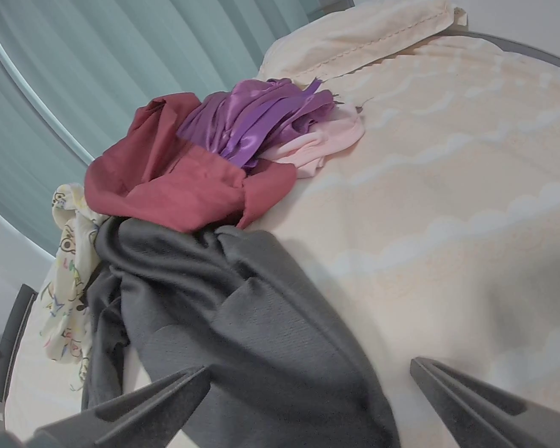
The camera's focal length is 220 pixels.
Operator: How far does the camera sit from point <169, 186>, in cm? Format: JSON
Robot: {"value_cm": 16.4}
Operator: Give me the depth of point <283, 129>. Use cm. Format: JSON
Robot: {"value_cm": 19.9}
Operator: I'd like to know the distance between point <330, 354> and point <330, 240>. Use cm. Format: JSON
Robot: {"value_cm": 7.3}
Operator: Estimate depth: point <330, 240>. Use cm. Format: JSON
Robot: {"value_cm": 13.8}
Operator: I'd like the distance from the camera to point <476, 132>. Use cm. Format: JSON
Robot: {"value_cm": 14.0}
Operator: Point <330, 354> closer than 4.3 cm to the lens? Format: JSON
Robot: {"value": false}
